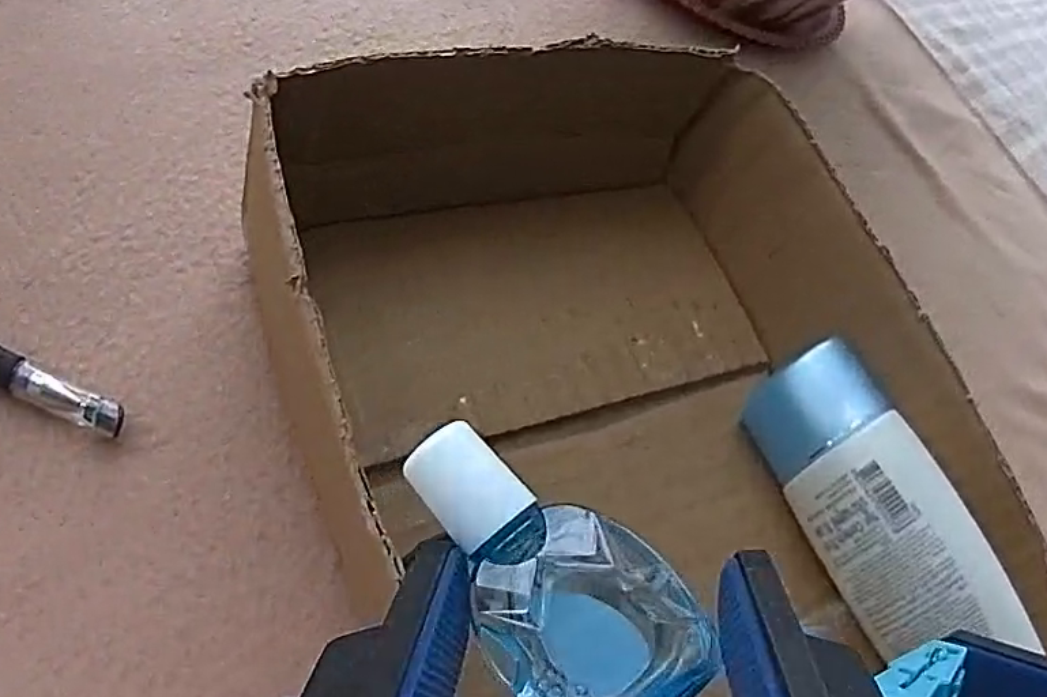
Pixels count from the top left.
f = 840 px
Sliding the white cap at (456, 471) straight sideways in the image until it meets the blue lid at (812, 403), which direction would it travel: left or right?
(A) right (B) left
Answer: A
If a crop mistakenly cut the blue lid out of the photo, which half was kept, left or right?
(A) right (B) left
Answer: B
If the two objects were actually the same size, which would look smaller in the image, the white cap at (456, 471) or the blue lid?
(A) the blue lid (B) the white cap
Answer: A
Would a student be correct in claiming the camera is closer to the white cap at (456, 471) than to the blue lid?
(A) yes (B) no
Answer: A
